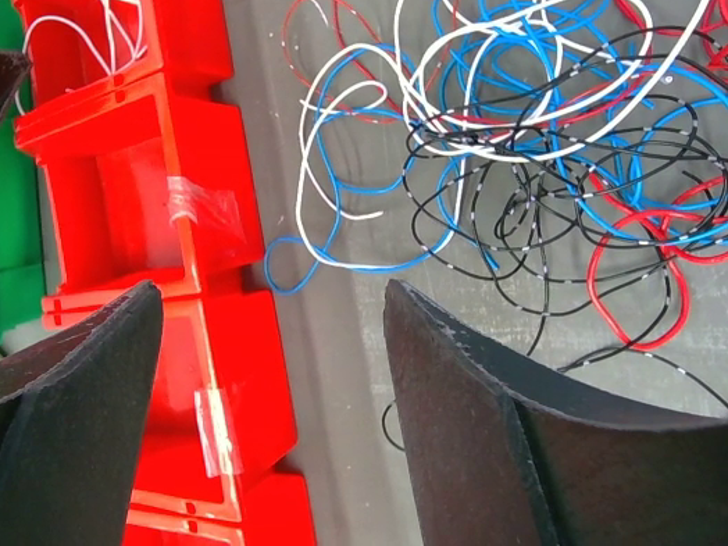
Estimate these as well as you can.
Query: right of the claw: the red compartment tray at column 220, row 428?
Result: No
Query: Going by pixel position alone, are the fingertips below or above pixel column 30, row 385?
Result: In the 2D image, the fingertips are above pixel column 30, row 385.
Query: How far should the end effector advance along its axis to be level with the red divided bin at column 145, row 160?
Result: Close to 21.3 centimeters.
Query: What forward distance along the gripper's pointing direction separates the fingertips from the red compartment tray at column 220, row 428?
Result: 1.7 centimeters from the fingertips.
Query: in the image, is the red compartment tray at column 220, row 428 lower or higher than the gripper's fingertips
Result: The red compartment tray at column 220, row 428 is lower in the image.
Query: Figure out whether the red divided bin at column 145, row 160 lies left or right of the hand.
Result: Easy: left.
